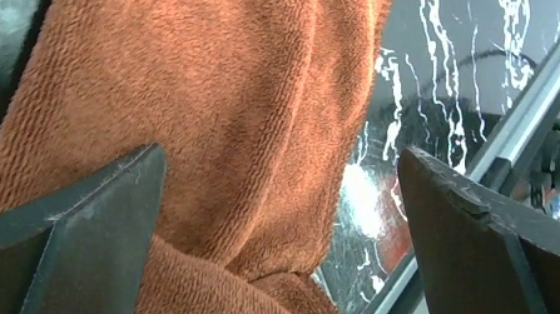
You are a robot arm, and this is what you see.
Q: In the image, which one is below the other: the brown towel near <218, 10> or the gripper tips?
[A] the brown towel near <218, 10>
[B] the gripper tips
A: [B]
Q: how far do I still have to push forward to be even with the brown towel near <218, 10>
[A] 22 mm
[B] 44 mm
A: [B]
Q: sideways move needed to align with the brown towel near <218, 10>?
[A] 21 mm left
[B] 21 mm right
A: [A]
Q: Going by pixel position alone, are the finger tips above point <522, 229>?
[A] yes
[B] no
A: [A]
